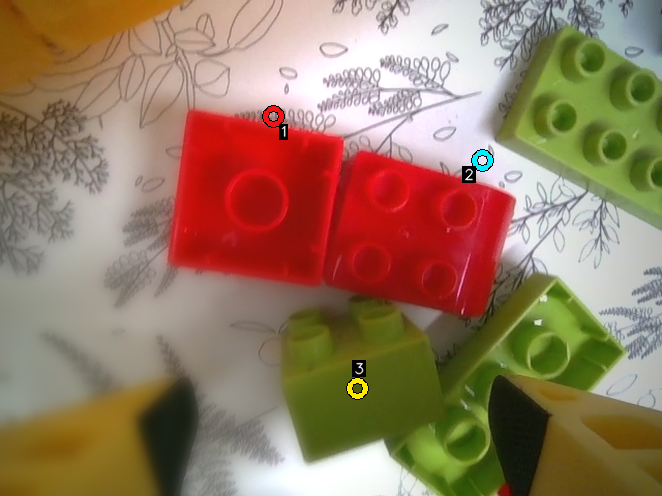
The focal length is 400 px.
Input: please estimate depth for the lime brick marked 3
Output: Somewhere near 83 millimeters.
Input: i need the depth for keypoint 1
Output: 104 millimeters.
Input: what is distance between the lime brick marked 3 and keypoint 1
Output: It comes to 69 millimeters.
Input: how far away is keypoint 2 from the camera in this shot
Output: About 112 millimeters.
